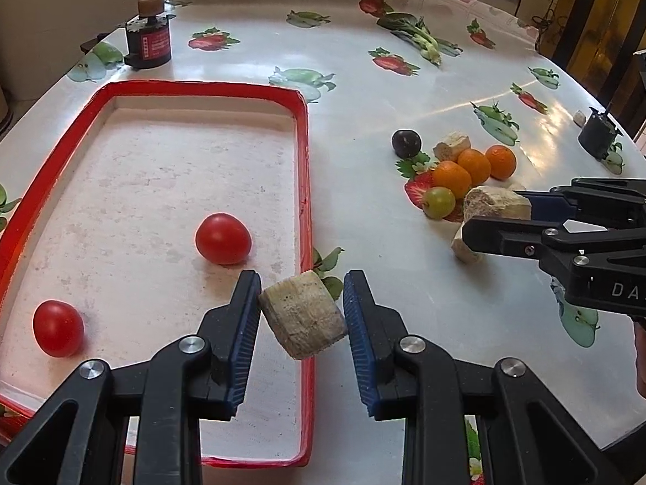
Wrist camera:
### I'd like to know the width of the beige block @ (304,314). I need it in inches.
0.9 in

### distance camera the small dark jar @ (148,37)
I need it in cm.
35.7 cm

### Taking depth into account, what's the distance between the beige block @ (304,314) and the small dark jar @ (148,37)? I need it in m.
0.389 m

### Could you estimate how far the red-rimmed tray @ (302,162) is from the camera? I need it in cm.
26.1 cm

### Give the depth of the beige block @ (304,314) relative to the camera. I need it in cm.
10.3 cm

